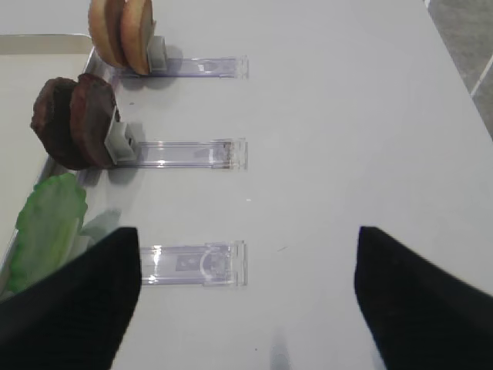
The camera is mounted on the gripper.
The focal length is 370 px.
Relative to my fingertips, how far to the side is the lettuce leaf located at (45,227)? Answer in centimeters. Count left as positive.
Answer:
14.4
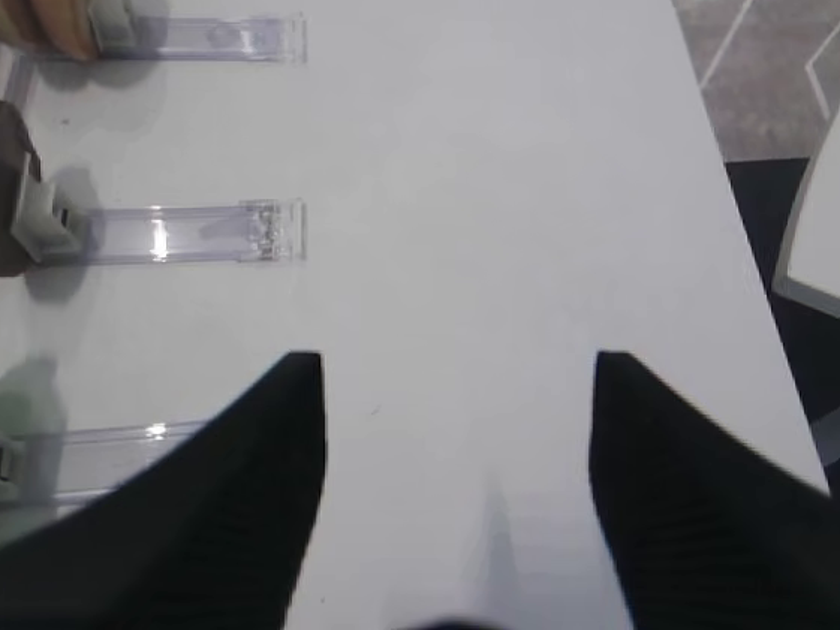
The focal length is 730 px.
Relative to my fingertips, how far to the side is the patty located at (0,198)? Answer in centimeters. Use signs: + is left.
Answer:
21.7
